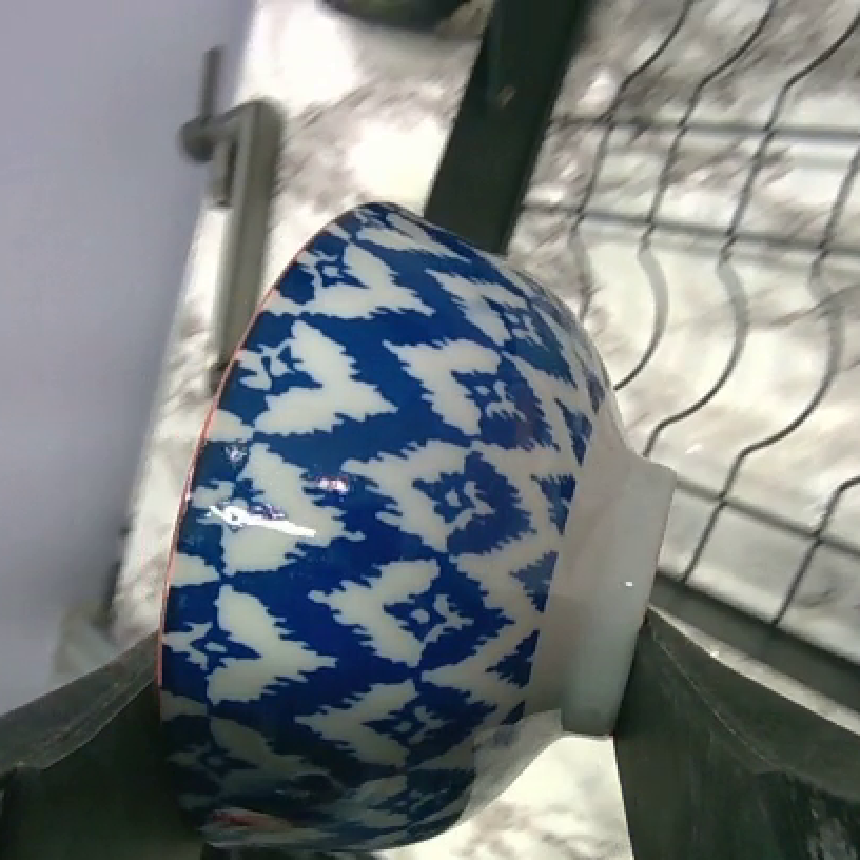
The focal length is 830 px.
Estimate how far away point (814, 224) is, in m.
0.299
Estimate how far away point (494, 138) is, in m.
0.338
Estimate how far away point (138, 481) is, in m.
0.683
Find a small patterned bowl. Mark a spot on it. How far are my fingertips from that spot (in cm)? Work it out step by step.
Where the fingertips would meet: pixel (420, 620), depth ≈ 14.9 cm
Small patterned bowl: pixel (422, 517), depth ≈ 10.0 cm
Forward = object depth - fingertip depth = 10.0 - 14.9 = -4.9 cm
Right of the fingertips ≈ 0.2 cm
Down from the fingertips ≈ -1.9 cm
Distance = sqrt(forward^2 + right^2 + down^2) = sqrt((-4.9)^2 + 0.2^2 + (-1.9)^2) = 5.3 cm
